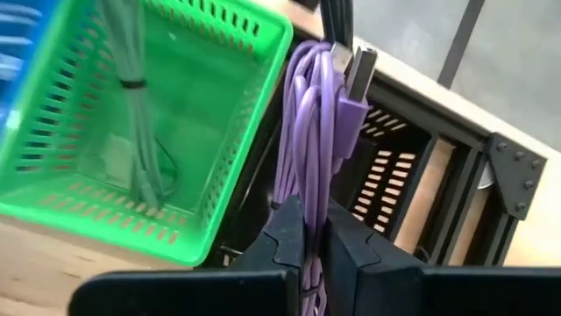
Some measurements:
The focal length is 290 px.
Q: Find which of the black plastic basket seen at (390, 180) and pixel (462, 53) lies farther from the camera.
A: pixel (462, 53)
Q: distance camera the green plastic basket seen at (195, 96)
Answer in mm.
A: 208 mm
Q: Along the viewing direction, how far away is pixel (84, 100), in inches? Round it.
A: 7 in
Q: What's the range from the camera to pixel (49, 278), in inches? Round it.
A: 8 in
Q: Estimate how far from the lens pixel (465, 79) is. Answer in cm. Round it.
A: 133 cm
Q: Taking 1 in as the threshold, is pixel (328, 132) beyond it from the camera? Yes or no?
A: yes
